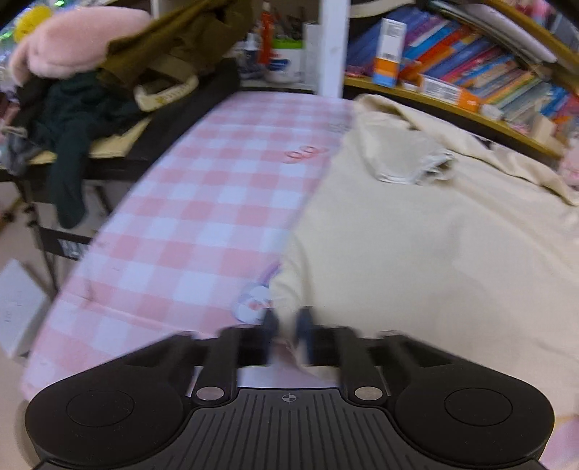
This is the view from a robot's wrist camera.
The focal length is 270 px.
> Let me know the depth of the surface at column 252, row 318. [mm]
171 mm
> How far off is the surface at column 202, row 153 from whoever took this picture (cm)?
30.2 cm
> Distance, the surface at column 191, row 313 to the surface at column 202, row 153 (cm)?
21.1 cm
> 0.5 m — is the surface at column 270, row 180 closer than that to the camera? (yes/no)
Yes
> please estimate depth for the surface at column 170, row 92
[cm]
33.7 cm
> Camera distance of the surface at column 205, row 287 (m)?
0.184 m
